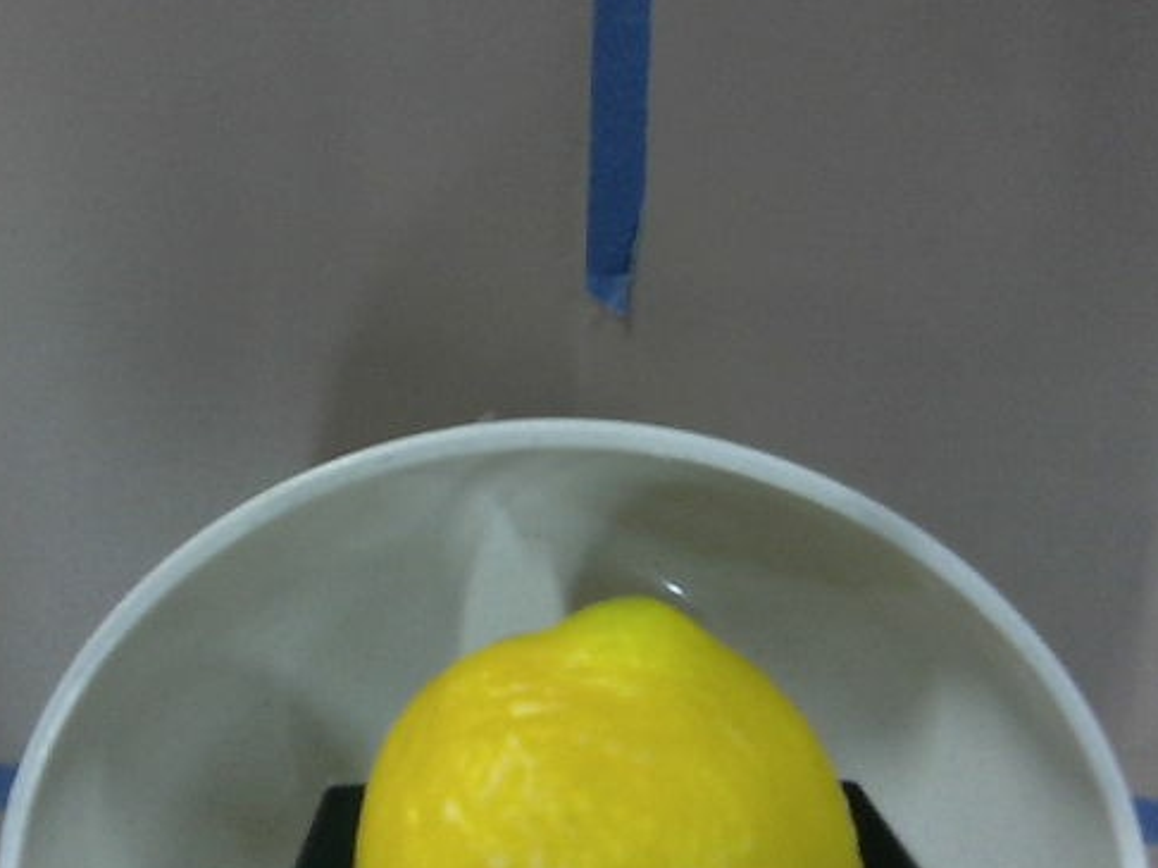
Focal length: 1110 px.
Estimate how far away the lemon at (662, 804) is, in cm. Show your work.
Physical size ≈ 5.9 cm
Edges: (365, 804), (844, 804)
Size in pixels = 844 - 365 = 479 px
Distance from the camera = focal length · physical size / size in pixels = 1110 · 5.9 / 479 = 13.7 cm
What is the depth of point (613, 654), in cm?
14.2
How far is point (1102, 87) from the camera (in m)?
0.19
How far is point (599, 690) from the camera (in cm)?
13.6
